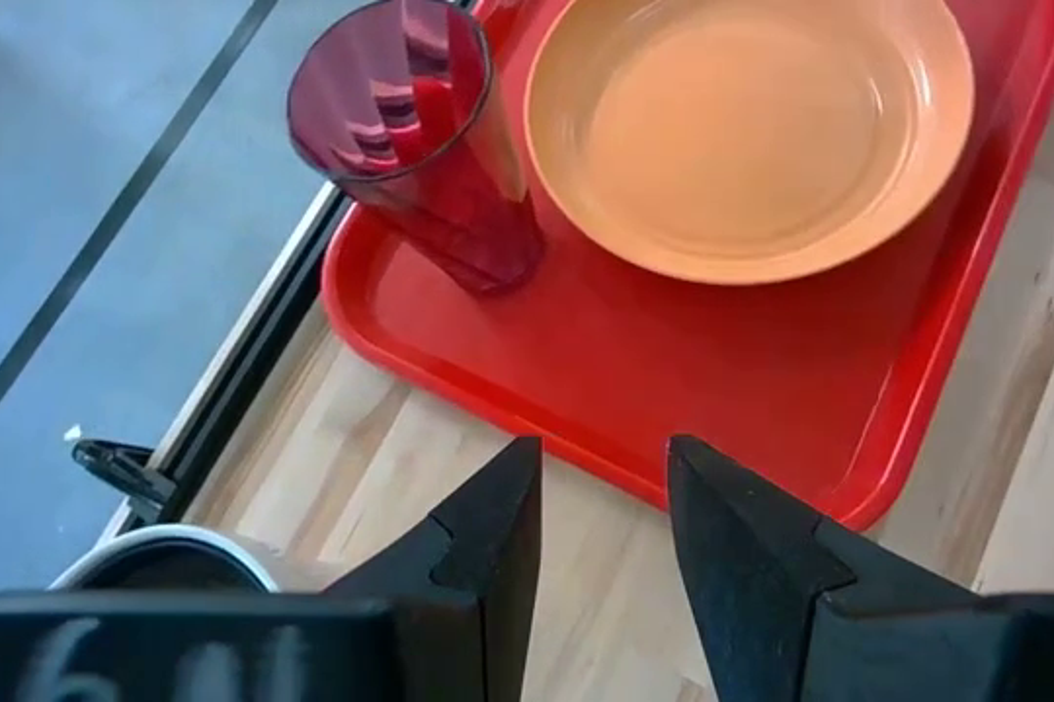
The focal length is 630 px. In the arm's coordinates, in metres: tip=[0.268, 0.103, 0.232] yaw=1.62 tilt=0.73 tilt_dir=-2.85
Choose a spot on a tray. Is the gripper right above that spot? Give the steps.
Tray: at (707, 392)
Where the gripper would land: (672, 547)
Offset right in the image ≈ 0.025 m
Offset up in the image ≈ 0.082 m
Image right, in the arm's axes = (cos(yaw), sin(yaw)) = (cos(1.62), sin(1.62)) = (-0.049, 0.999)
Image up, in the arm's axes = (-sin(yaw), cos(yaw)) = (-0.999, -0.049)
Move = offset right × image right + offset up × image up = 0.025 × (-0.049, 0.999) + 0.082 × (-0.999, -0.049) = (-0.083, 0.021) m
Target = tip + move = (0.268, 0.103) + (-0.083, 0.021) = (0.185, 0.124) m
Distance to move = √((-0.083)² + 0.021²) = 0.086 m
Lined up (within 0.02 m)? 0.086 ≥ 0.02, so no
